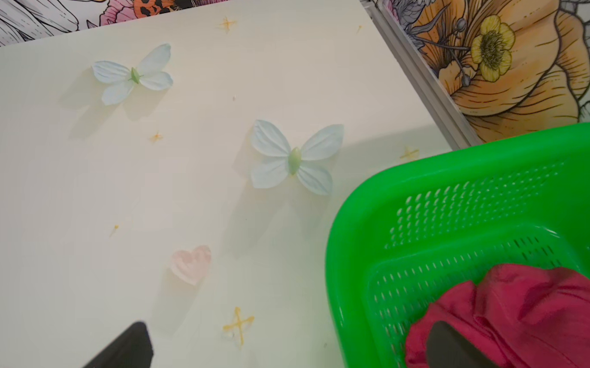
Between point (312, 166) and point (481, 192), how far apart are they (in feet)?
0.50

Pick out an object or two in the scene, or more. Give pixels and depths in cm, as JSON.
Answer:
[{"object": "crumpled crimson-pink t-shirt", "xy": [553, 321], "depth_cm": 20.5}, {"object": "bright green perforated plastic basket", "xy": [464, 174], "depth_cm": 19.4}]

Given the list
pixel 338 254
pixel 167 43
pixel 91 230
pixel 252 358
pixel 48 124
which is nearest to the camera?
pixel 338 254

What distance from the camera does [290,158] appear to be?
1.023ft

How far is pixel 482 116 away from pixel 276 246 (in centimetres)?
29.0

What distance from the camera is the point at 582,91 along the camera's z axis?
0.25 m

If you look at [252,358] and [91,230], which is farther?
[91,230]

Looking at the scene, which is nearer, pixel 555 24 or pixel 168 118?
pixel 555 24

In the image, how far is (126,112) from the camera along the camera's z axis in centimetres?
34.0

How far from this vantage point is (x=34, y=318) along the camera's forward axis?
0.25 metres

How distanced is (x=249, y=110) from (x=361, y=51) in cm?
17.5

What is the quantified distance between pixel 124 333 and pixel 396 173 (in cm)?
16.2

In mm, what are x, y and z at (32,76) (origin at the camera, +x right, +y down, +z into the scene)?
(-347, -133, 366)

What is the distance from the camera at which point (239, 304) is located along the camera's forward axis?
251 mm

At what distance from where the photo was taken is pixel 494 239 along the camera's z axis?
0.26m

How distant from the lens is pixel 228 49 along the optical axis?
1.272 ft

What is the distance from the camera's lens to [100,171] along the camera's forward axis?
1.004ft

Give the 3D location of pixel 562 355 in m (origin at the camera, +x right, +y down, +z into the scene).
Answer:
(0.163, 0.097, 0.185)
